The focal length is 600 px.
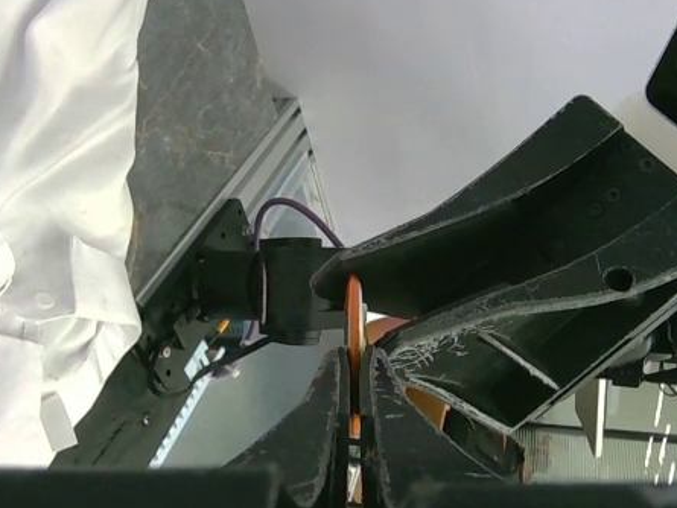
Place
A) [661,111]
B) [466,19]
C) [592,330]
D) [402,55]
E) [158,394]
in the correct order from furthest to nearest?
[402,55] > [466,19] > [158,394] > [661,111] > [592,330]

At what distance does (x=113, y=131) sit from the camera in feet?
1.405

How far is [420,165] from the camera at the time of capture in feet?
2.537

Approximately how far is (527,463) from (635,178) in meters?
4.140

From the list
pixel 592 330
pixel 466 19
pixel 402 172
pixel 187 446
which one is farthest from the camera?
pixel 402 172

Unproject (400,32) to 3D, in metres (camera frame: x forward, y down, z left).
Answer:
(0.662, -0.244, -0.069)

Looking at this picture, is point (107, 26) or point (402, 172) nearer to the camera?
point (107, 26)

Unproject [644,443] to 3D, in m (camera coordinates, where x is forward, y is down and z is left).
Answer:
(3.742, 1.237, -1.997)

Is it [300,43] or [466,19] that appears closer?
[466,19]

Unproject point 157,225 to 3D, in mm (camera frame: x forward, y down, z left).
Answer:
(506, -23, 151)

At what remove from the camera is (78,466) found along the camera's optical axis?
417 millimetres

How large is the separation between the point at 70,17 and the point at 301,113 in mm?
401

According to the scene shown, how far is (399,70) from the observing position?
0.694 m

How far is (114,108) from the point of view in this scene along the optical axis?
0.430 metres

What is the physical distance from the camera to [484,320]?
168 mm

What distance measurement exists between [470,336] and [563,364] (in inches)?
1.78

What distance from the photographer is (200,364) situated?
21.91 inches

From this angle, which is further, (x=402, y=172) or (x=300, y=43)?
(x=402, y=172)

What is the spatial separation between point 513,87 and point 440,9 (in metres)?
0.118

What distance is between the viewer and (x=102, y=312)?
0.388m

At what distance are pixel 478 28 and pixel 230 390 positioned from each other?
46.0 centimetres

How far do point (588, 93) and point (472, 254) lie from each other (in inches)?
20.73

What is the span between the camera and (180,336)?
20.02 inches
